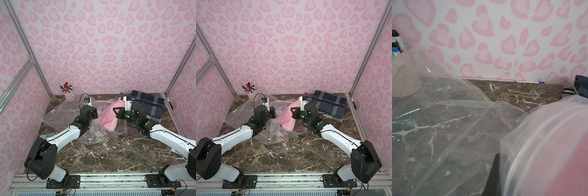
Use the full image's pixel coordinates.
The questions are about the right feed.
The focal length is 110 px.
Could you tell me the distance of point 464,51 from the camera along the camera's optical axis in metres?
0.40

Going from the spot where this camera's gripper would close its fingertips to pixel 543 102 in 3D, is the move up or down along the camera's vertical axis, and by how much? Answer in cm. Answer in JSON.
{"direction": "up", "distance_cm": 3.3}

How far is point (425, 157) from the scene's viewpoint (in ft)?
0.87

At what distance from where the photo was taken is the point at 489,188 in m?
0.06

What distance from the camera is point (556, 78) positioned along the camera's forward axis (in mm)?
496

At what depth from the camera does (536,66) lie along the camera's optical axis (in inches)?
17.58

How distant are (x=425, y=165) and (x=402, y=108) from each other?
0.564 feet

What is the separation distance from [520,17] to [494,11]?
0.08m

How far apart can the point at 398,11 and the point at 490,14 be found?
246 millimetres

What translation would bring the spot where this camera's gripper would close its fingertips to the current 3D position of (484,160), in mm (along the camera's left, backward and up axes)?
(22, -171, -90)

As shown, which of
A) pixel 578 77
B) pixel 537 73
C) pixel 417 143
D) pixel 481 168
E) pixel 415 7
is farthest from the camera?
pixel 537 73

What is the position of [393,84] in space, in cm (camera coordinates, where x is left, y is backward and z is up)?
(25.4, -32.1, 3.4)

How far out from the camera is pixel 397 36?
0.955 ft

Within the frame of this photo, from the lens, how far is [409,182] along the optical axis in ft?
0.78

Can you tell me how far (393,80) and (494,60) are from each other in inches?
11.95

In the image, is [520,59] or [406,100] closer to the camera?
[406,100]

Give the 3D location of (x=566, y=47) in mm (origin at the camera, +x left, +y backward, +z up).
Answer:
(-297, -395, 184)

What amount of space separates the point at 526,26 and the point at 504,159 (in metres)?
0.39

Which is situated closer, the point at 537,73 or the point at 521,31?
the point at 521,31

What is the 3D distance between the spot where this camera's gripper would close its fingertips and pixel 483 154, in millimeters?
199

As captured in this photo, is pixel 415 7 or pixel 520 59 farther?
pixel 520 59

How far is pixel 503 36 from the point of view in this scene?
368 mm

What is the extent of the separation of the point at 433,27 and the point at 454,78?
16.0cm

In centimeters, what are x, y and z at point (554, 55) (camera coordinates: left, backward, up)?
(-26.0, -41.6, 16.2)

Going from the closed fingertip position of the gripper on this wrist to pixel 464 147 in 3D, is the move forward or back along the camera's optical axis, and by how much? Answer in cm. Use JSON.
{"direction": "forward", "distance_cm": 19.0}

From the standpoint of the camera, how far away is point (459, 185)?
0.774 feet

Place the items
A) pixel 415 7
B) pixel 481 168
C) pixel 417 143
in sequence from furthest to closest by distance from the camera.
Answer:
pixel 415 7
pixel 417 143
pixel 481 168
